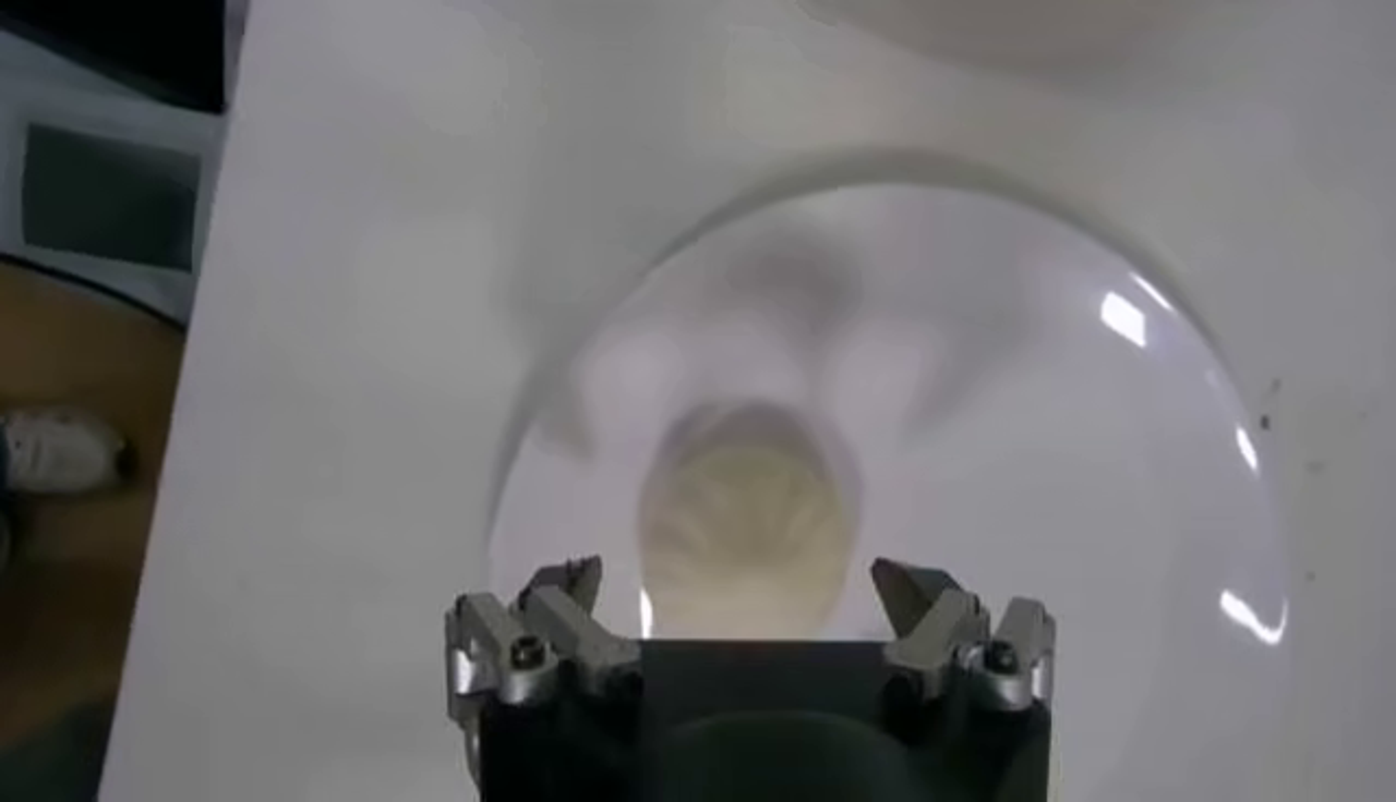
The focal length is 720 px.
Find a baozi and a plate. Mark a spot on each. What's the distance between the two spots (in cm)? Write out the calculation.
Baozi: at (747, 524), depth ~ 28.6 cm
Plate: at (1048, 391), depth ~ 29.9 cm
Difference across the image ~ 13.8 cm
Depth difference = 29.9 - 28.6 = 1.3 cm
Straight-line distance = sqrt(difference across the image**2 + depth difference**2) = sqrt(13.8**2 + 1.3**2) = 13.9 cm
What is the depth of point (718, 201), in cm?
28.9
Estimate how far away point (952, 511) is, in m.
0.296
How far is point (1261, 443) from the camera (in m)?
0.312
